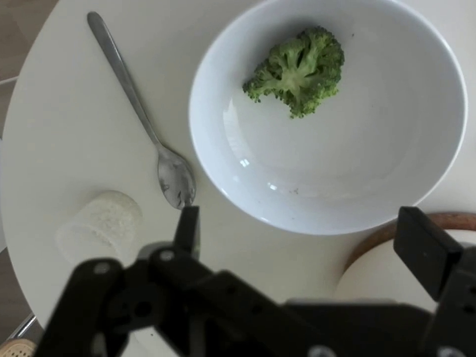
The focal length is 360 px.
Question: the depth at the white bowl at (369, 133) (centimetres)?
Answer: 28.8 centimeters.

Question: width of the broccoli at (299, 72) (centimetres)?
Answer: 5.4 centimeters.

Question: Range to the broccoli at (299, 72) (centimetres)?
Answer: 24.7 centimeters.

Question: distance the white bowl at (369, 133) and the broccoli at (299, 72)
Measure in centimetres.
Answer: 8.3 centimeters.

